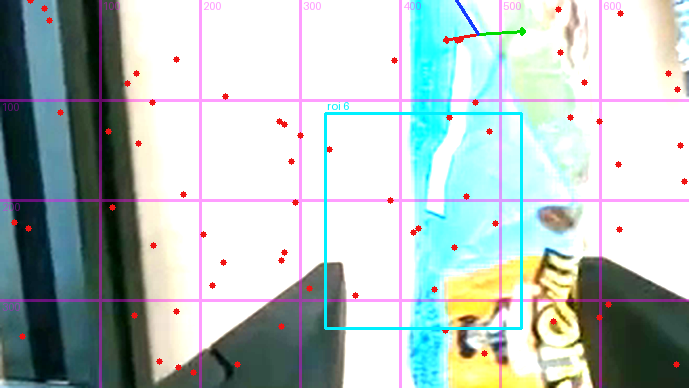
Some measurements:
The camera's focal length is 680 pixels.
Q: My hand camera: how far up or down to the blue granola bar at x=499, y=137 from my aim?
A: Up 2.3 centimeters
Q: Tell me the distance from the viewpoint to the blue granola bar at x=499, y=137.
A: ~10.5 centimeters
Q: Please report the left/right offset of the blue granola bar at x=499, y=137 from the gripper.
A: Right 0.6 centimeters
